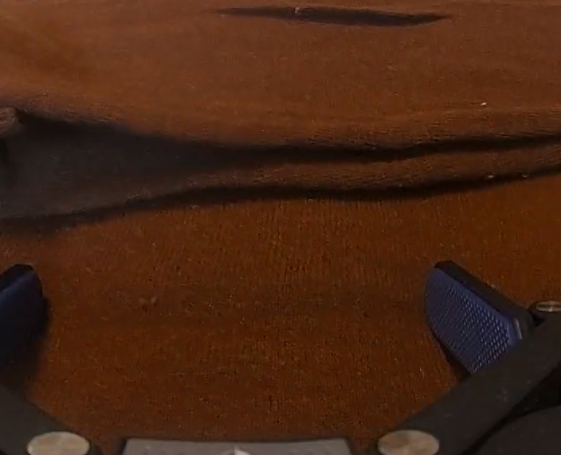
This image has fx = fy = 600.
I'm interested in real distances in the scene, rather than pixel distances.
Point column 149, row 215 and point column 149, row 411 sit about 55 millimetres from each other.
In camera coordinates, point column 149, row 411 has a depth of 120 millimetres.
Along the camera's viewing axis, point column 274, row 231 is 155 millimetres out.
